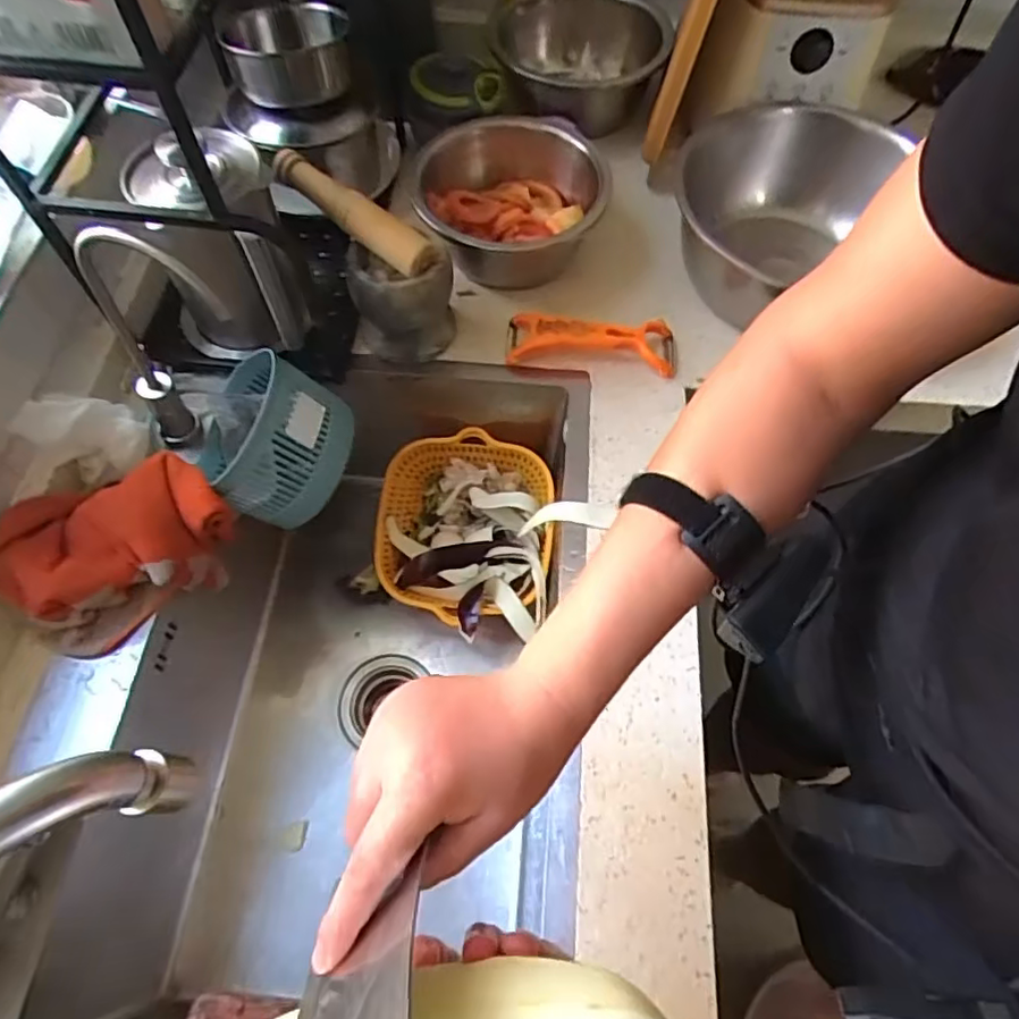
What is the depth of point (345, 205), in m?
0.61
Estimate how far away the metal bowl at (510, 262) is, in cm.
75.9
